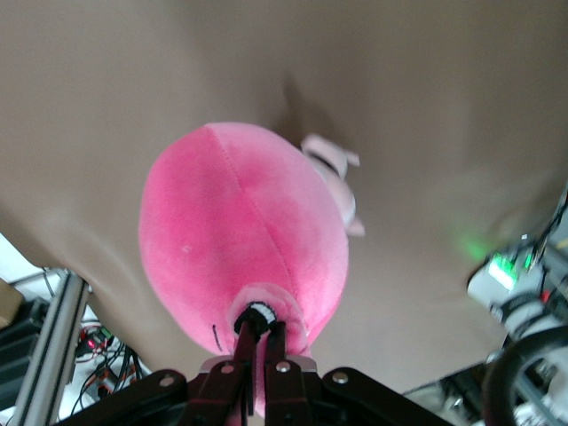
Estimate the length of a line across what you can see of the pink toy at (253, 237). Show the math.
Physical size ≈ 11.5 cm
Edges: (138, 237), (346, 237)
Size in the image = 346 - 138 = 208 px
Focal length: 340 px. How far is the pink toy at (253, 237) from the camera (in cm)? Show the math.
Depth = focal length * physical size / size in the image = 340 * 11.5 / 208 = 18.8 cm
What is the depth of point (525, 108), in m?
0.71
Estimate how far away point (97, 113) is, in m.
0.50
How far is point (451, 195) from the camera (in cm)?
80.1
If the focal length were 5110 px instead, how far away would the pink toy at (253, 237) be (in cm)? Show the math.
Depth = focal length * physical size / size in the image = 5110 * 11.5 / 208 = 282.5 cm
